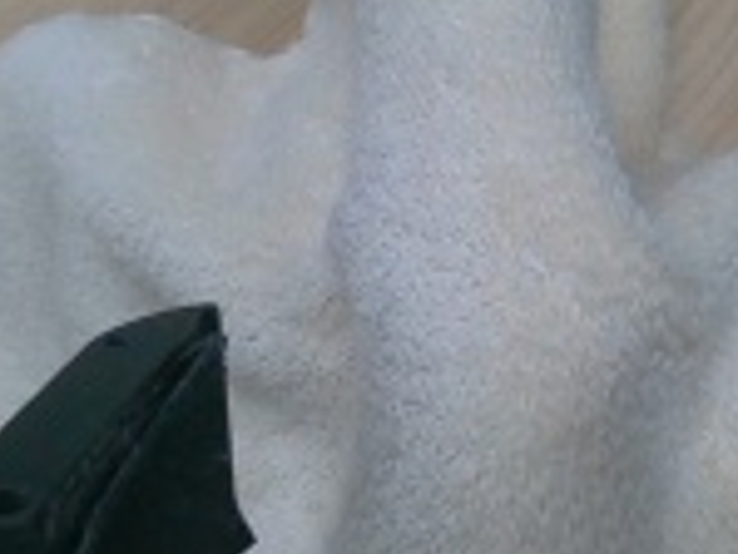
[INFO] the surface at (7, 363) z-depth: 241 mm.
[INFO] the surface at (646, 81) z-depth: 267 mm.
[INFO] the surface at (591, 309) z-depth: 153 mm.
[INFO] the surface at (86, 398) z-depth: 84 mm.
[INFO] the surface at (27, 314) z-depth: 238 mm.
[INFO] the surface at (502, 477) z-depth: 149 mm.
